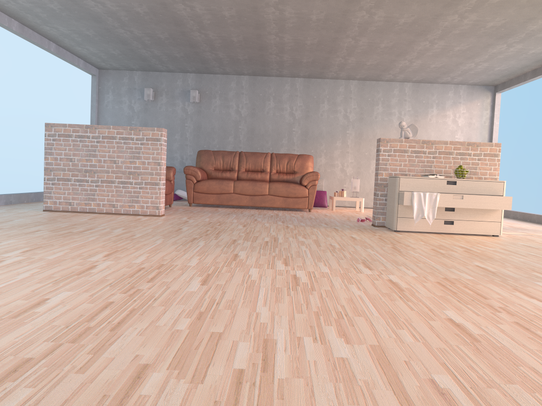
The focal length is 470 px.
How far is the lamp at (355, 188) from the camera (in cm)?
829.8
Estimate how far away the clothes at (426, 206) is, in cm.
489.6
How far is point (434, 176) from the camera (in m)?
5.225
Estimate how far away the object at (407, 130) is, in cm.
559.2
